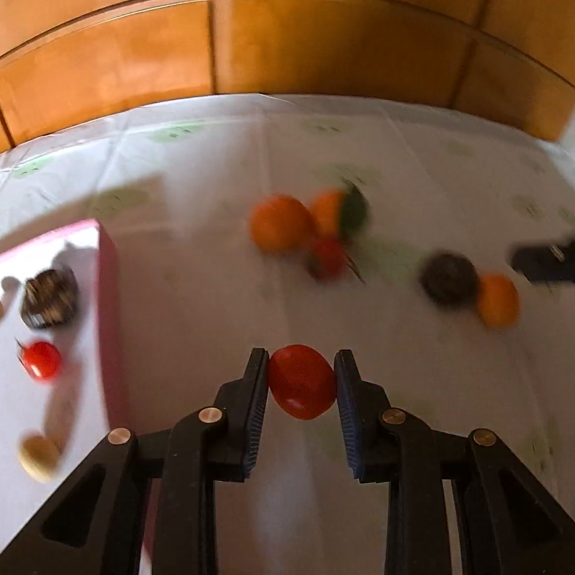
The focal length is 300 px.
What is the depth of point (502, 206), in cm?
28.0
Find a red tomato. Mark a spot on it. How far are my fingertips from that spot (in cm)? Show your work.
Where the fingertips would meet: at (299, 356), depth ~ 13.1 cm
Red tomato: at (301, 380), depth ~ 10.0 cm
Ahead = object depth - fingertip depth = 10.0 - 13.1 = -3.1 cm
Right of the fingertips ~ 0.1 cm
Down from the fingertips ~ 0.0 cm
Distance = sqrt(ahead**2 + right**2 + down**2) = sqrt((-3.1)**2 + 0.1**2 + 0.0**2) = 3.1 cm
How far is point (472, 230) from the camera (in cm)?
24.9
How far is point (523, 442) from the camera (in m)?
0.139
